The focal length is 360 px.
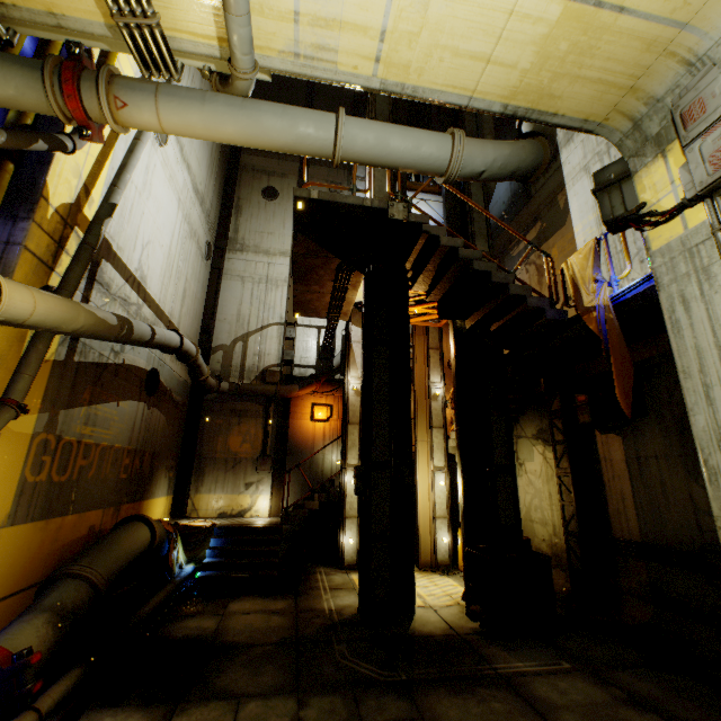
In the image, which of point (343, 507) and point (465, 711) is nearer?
point (465, 711)

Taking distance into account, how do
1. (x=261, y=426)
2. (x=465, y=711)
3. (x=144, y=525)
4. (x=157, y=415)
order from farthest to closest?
(x=261, y=426) → (x=157, y=415) → (x=144, y=525) → (x=465, y=711)

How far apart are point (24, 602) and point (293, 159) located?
19.2 m

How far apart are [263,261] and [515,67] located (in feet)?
46.2

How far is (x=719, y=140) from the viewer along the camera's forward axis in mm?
3398

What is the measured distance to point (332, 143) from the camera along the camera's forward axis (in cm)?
432

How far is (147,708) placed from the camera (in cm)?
450

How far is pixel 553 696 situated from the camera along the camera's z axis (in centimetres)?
491

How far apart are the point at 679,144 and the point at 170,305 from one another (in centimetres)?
1215

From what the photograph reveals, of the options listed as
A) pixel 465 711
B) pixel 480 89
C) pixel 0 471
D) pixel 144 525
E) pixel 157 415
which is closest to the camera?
pixel 480 89

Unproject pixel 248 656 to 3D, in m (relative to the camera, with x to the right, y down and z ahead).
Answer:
(-1.81, 4.76, 5.81)

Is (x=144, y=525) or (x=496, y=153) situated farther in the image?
(x=144, y=525)

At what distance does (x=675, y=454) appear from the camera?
280 inches

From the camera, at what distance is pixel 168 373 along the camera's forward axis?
11680 millimetres

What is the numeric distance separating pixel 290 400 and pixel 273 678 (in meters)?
10.1

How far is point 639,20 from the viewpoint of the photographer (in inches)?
140

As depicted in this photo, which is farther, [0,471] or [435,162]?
[0,471]

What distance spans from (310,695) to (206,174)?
16.1m

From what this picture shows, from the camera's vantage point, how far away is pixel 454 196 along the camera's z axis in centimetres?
1141

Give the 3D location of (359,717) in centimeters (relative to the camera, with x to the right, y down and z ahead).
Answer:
(-1, 437, 442)

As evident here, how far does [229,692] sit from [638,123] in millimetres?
8992

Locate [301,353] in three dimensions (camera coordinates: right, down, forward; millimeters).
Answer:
(-2562, -317, 15617)

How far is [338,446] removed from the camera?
48.4ft
